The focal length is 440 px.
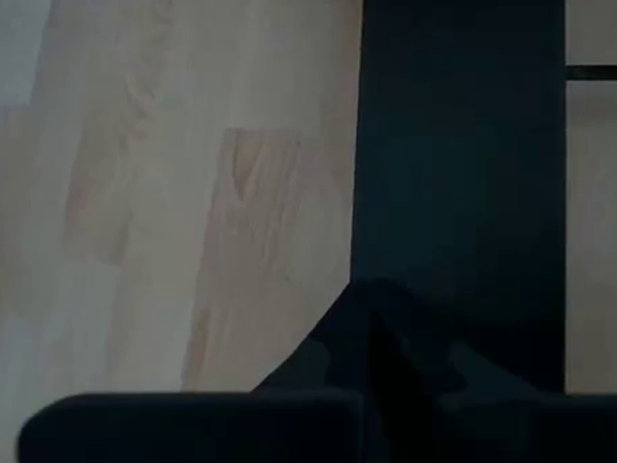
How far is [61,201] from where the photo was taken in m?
0.205

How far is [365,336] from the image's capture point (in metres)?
0.077

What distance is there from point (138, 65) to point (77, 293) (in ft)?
0.340

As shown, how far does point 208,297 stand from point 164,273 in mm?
23

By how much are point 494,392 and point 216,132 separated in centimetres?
14.5

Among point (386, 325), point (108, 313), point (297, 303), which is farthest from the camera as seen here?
point (108, 313)

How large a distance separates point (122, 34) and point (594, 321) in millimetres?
213

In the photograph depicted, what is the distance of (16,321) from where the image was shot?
0.213 m

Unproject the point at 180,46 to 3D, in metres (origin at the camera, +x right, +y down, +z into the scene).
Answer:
(-0.053, -0.077, 0.183)

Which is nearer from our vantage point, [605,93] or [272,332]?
[605,93]

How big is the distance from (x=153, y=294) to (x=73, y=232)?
0.052 metres

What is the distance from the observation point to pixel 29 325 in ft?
0.687

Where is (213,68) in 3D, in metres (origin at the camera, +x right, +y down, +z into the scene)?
(-0.038, -0.065, 0.176)

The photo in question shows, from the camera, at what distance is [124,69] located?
0.635ft

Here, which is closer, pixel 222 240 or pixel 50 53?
pixel 222 240

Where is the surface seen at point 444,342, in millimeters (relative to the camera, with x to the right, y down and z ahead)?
(23, 19, 73)

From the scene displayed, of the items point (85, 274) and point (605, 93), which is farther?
point (85, 274)

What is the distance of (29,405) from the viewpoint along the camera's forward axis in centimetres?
20.8

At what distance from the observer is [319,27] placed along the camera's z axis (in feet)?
0.525

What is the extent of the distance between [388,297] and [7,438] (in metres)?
0.214

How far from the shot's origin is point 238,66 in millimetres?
172

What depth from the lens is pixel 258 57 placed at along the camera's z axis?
0.169 m

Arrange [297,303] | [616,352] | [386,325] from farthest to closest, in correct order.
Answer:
1. [297,303]
2. [616,352]
3. [386,325]
